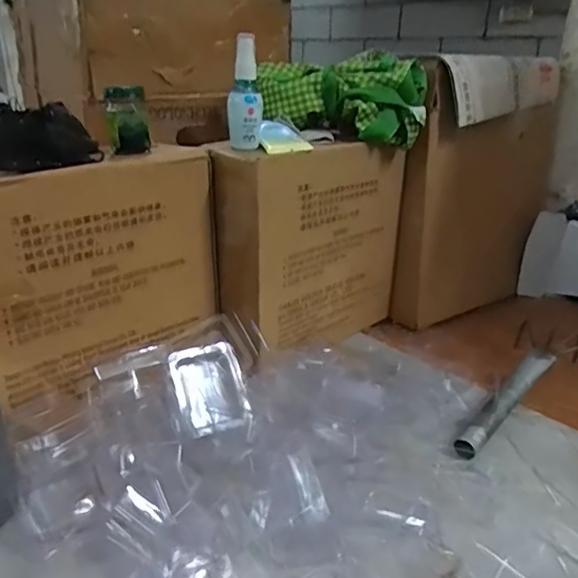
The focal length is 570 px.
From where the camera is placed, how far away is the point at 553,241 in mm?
981

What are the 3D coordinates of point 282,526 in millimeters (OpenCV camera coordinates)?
(-5, 192, 461)

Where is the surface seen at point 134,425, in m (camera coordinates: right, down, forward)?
(-0.162, 0.144, 0.600)

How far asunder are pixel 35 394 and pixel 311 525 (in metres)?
0.304

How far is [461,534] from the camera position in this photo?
479 mm

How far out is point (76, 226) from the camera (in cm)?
54.9

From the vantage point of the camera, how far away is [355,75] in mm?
734

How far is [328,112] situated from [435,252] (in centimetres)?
25.6

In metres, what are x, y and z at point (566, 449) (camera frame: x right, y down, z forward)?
(0.289, 0.167, 0.594)

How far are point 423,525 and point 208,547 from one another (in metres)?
0.181

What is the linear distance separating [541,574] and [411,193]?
513 millimetres

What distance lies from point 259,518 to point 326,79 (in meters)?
0.532

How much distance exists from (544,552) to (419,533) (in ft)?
0.332

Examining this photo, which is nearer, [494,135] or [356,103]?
[356,103]

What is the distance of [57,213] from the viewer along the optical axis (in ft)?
1.732

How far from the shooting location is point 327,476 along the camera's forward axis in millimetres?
545

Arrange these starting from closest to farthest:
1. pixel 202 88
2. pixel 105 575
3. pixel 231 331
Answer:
pixel 105 575
pixel 231 331
pixel 202 88

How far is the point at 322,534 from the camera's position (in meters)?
0.462

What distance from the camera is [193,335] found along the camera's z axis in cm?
68.1

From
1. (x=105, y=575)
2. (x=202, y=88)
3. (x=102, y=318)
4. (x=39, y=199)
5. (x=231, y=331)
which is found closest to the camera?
(x=105, y=575)

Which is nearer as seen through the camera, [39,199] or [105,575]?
[105,575]

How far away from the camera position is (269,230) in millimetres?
639

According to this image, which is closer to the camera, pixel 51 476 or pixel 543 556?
pixel 543 556
